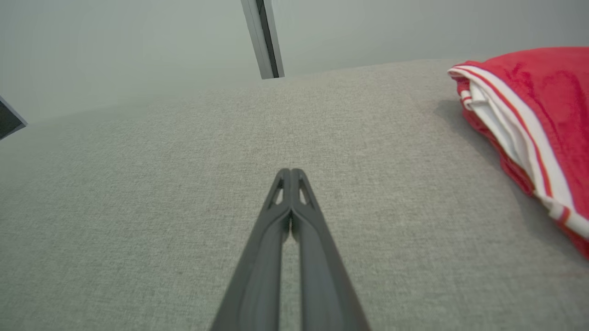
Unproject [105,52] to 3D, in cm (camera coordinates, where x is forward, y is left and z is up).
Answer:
(64.5, 55.8, 32.7)

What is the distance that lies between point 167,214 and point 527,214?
0.253m

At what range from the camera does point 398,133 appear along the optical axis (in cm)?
20.8

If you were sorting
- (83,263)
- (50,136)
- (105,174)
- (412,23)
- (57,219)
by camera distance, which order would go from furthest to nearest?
(412,23) → (50,136) → (105,174) → (57,219) → (83,263)

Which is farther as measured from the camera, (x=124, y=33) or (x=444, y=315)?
(x=124, y=33)

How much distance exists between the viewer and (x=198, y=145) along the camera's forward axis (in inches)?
9.72

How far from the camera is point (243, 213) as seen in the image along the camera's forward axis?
0.553ft

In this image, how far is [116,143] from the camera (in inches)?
11.36

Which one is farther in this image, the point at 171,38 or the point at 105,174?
the point at 171,38

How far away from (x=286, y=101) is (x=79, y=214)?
0.799ft

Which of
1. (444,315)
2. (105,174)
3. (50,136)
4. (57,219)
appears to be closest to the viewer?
(444,315)

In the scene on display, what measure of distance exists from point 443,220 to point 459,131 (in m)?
0.100

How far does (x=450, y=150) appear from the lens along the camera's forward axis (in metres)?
0.184

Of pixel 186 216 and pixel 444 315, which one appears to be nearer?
pixel 444 315

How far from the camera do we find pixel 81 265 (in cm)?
15.6

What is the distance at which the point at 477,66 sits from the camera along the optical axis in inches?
7.24

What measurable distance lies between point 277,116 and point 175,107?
0.598 ft

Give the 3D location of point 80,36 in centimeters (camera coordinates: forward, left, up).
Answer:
(61.5, 61.2, 36.5)

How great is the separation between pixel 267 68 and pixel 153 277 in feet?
2.094

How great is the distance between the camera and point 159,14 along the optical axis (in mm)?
578

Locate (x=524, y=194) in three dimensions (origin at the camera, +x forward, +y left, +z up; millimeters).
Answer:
(146, -156, -22)

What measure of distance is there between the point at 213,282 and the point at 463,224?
158mm

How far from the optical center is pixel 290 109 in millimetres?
275
